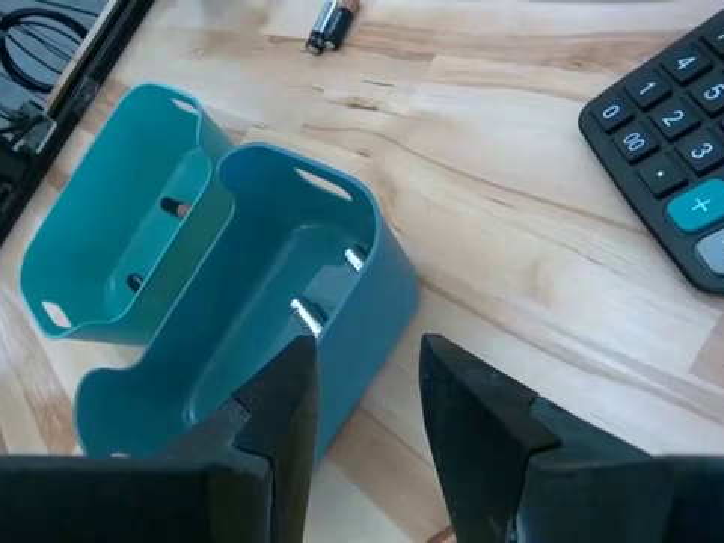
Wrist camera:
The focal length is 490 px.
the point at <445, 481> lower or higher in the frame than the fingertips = Lower.
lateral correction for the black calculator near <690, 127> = Right.
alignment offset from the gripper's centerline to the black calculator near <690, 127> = Right by 0.15 m and up by 0.04 m.
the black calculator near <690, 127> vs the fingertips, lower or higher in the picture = Higher.
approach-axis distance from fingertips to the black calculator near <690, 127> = 0.13 m.
